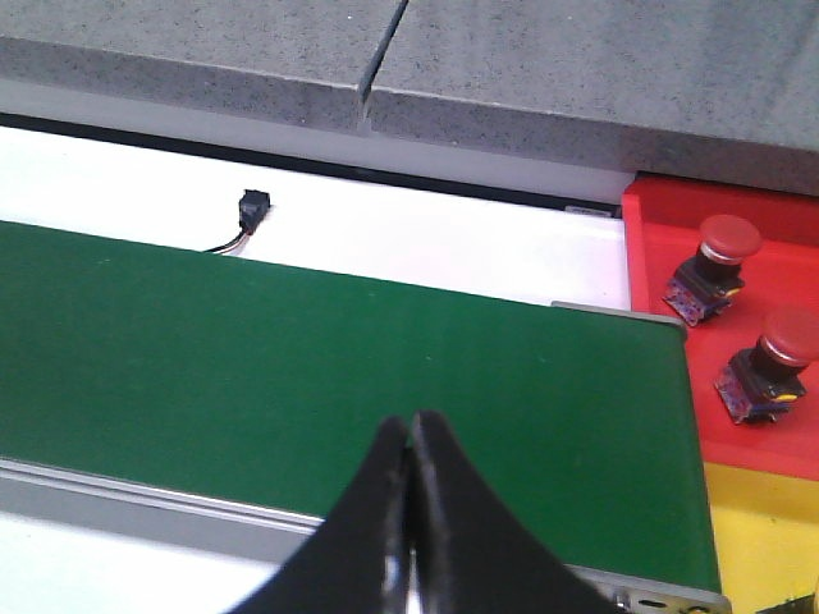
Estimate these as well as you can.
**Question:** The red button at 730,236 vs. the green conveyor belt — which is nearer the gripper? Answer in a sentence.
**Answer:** Of the red button at 730,236 and the green conveyor belt, the one the claw is nearest to is the green conveyor belt.

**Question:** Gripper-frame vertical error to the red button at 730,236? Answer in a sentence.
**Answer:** For the arm to point straight at the red button at 730,236, its up/down shift in the tool frame is 0.038 m down.

